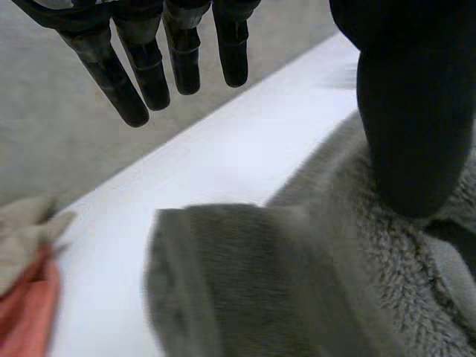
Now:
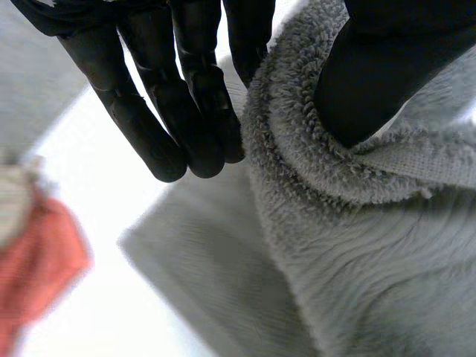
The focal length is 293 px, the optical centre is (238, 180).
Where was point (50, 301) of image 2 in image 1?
out of view
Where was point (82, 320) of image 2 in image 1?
out of view
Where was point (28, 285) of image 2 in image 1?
out of view
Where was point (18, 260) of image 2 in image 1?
out of view
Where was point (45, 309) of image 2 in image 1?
out of view
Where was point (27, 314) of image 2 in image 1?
out of view
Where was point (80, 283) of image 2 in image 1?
out of view
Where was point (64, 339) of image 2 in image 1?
out of view
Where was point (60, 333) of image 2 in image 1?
out of view
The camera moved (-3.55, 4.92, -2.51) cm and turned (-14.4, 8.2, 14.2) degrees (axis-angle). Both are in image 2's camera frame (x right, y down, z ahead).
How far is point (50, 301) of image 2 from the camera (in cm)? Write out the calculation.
Same point in image 1: out of view, so can't triangulate
Depth by eye ≈ 29.1 cm
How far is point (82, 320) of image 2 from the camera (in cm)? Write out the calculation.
Same point in image 1: out of view, so can't triangulate
Depth by eye ≈ 26.8 cm
